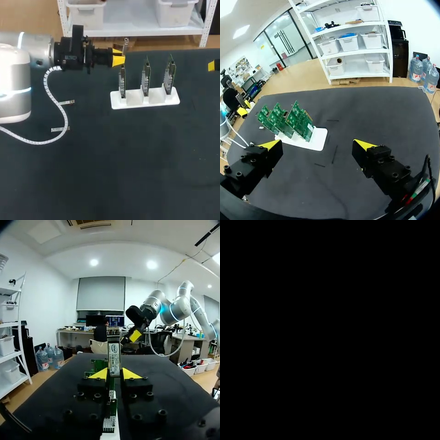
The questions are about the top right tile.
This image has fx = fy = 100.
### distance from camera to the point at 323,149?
about 11.0 in

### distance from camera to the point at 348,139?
about 10.9 in

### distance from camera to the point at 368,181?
about 7.1 in

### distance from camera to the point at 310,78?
about 87.3 in

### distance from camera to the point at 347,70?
about 64.0 in

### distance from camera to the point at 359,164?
about 3.5 in

